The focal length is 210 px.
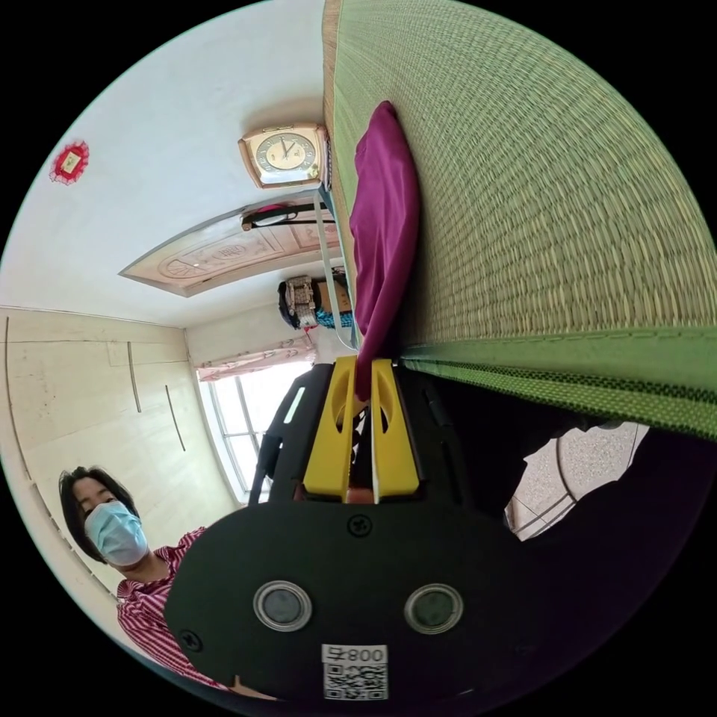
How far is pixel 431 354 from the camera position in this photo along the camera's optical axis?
186mm

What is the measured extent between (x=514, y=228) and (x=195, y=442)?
166.21 inches

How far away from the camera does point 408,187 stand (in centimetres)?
15.3

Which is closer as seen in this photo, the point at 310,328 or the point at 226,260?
the point at 226,260

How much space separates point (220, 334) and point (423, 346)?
12.193 ft

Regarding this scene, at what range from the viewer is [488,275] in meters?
0.096

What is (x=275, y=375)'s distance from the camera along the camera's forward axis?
3.322m

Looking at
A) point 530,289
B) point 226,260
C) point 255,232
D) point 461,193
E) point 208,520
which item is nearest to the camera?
point 530,289

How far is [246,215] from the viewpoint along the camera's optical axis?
1.059 meters

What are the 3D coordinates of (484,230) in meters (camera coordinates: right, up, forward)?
(0.069, 0.074, 0.091)

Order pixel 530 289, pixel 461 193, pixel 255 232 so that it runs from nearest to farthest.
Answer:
pixel 530 289
pixel 461 193
pixel 255 232

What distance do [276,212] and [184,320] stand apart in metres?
2.724

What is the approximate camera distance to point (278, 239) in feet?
5.096

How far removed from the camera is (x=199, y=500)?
2.396 m

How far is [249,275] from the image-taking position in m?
1.973

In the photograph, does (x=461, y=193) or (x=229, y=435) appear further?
(x=229, y=435)

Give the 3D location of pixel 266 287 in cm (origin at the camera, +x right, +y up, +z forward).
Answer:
(-121.1, 96.1, 242.5)

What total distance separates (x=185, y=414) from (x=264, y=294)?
2385 millimetres

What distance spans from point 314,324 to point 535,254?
279.3 centimetres

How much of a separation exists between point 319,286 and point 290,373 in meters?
1.564

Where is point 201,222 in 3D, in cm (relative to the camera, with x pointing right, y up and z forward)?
(-105.9, 92.9, 95.7)

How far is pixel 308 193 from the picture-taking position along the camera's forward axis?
3.299 ft

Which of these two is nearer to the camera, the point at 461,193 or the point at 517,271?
the point at 517,271
